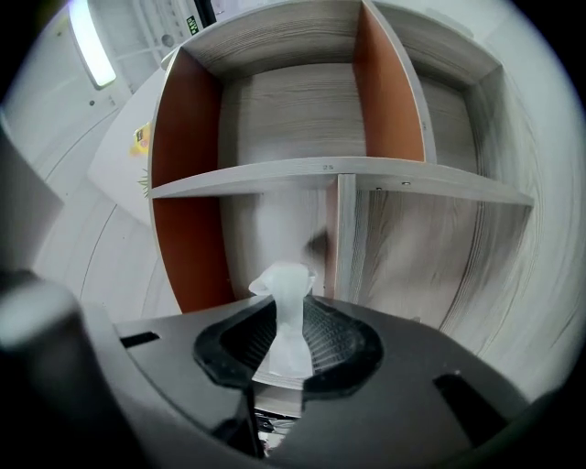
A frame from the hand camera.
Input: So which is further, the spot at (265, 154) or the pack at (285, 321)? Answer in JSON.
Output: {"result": "spot at (265, 154)"}
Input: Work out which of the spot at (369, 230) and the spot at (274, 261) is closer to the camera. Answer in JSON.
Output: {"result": "spot at (369, 230)"}
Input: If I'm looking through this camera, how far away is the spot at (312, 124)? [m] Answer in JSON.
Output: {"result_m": 0.193}
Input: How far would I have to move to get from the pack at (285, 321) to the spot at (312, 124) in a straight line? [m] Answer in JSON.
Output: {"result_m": 0.267}
